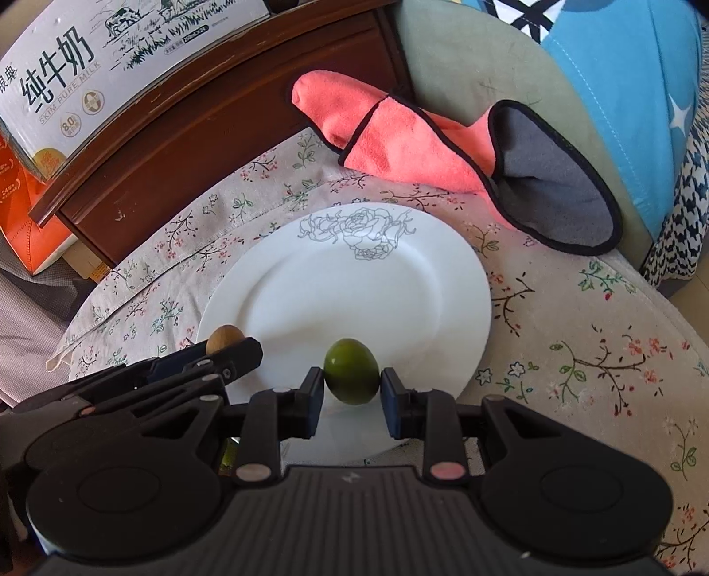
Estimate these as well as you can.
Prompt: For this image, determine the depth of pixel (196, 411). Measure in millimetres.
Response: 80 millimeters

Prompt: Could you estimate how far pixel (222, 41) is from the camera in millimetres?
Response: 255 millimeters

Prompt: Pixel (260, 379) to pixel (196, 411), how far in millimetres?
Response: 127 millimeters

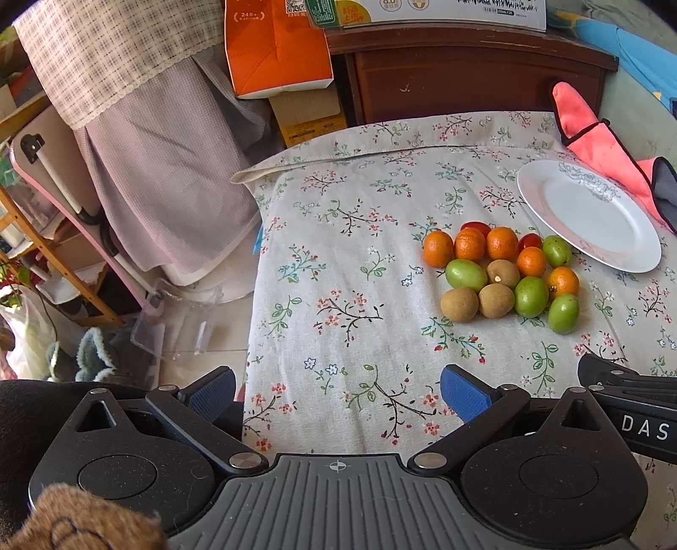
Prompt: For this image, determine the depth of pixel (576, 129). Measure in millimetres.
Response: 347 millimeters

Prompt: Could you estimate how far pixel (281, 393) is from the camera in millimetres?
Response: 231 millimeters

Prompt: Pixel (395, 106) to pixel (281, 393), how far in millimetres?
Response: 409 millimeters

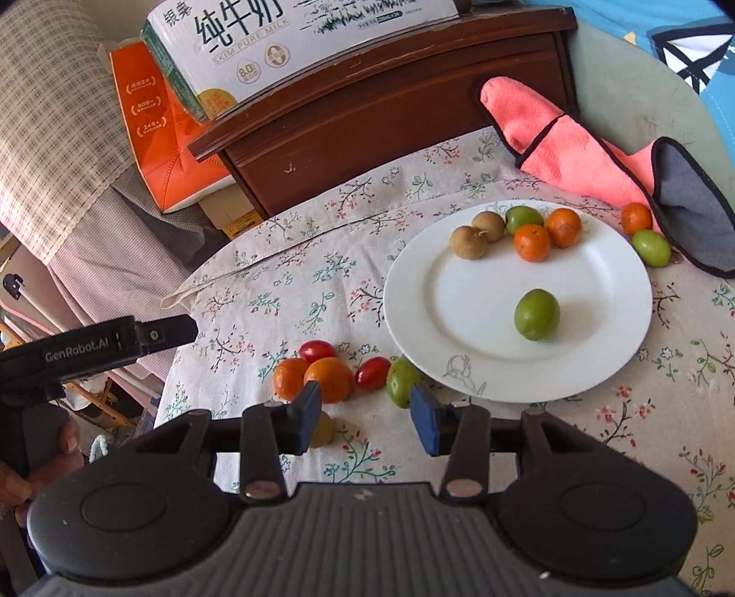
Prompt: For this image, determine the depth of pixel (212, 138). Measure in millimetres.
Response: 339 millimeters

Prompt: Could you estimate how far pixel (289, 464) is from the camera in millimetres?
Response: 220 millimeters

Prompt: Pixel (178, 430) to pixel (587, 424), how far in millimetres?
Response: 196 millimeters

